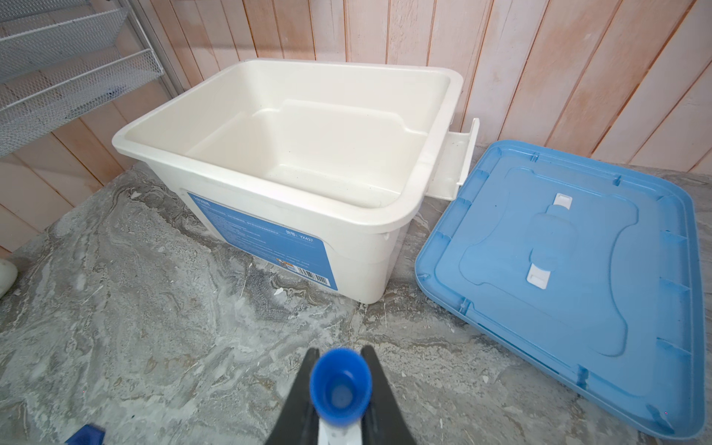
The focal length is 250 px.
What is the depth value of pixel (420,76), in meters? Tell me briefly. The camera sees pixel (420,76) at a depth of 0.286 m.
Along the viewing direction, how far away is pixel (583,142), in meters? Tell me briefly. Looking through the camera, pixel (583,142) is about 0.400 m away.
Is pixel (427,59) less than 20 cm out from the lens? no
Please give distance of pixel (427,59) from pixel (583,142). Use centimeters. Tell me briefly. A straight line from pixel (427,59) to pixel (583,142) would be 28.2 cm long.
